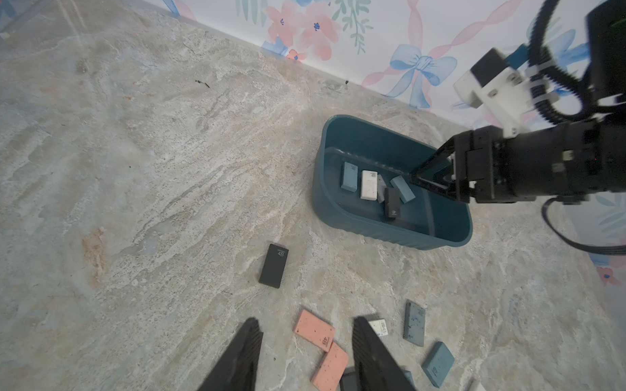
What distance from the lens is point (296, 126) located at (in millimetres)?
393

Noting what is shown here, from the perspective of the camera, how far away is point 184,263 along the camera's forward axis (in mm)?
249

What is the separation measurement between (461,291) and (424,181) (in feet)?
0.661

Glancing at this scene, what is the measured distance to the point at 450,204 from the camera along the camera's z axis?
0.380 meters

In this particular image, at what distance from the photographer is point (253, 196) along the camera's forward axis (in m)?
0.311

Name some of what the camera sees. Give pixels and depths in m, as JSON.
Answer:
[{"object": "table", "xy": [126, 165], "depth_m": 0.271}]

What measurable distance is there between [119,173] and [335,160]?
0.964 feet

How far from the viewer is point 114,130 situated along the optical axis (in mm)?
283

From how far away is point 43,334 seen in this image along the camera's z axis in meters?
0.190

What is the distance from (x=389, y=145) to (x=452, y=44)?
0.269 m

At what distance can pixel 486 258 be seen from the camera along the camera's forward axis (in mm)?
419

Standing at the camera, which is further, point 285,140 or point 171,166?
point 285,140

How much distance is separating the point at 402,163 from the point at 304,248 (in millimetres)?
240

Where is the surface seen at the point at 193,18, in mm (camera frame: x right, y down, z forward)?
(-233, -322, 439)

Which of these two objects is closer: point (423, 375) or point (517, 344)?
point (423, 375)

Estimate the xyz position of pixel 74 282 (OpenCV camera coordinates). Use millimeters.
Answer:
(-227, 77, 211)

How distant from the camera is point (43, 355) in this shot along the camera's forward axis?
18.5 cm

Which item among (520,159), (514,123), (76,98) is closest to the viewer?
(520,159)
